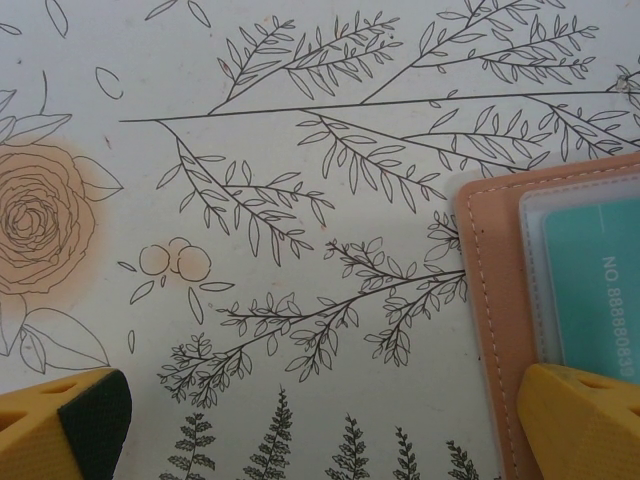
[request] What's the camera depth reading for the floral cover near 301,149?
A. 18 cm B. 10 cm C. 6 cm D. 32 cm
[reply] B. 10 cm
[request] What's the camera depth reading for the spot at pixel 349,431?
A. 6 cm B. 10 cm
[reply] B. 10 cm
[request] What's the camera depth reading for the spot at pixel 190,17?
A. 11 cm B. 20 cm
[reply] A. 11 cm
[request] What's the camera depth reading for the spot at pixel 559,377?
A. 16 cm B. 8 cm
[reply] B. 8 cm
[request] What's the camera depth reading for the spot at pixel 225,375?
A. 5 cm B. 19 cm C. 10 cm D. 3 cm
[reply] C. 10 cm
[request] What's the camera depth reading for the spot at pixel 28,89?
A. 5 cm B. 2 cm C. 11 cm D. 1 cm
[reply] C. 11 cm
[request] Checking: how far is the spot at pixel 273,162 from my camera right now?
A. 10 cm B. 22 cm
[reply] A. 10 cm
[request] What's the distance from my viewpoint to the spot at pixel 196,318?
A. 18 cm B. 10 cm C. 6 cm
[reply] B. 10 cm
